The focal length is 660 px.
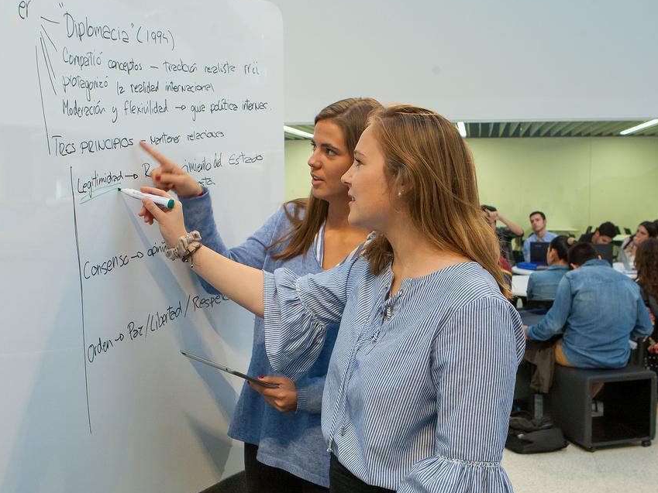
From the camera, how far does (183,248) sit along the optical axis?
139 cm

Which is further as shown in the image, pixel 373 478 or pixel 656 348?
pixel 656 348

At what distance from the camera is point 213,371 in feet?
5.88

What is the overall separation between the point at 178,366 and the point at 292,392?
33 centimetres

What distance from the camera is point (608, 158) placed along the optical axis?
7072 millimetres

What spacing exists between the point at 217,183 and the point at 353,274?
1.94 feet

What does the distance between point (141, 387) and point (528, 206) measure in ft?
20.6

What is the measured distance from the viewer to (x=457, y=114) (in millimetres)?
6905

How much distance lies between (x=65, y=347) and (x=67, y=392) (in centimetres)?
9

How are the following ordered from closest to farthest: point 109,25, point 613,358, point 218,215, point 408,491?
point 408,491 → point 109,25 → point 218,215 → point 613,358

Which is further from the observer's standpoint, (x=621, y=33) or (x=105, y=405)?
(x=621, y=33)

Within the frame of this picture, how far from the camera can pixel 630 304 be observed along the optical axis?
3.78 metres

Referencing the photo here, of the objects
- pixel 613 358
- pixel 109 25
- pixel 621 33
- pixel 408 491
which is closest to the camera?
pixel 408 491

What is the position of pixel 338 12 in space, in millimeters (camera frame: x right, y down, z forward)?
(101, -2490, 7017)

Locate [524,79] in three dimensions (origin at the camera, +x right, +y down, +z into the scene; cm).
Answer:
(205, -176, 688)

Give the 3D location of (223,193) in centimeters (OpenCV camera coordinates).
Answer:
(-28, -14, 178)

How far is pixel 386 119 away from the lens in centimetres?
109

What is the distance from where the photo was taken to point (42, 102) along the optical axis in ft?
3.88

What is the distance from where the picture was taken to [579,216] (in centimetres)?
714

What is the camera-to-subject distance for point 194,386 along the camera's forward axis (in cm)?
171

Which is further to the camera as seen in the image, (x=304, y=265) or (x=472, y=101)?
(x=472, y=101)

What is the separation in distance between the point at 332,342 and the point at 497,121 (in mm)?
5898

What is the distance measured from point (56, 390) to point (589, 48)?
689 cm
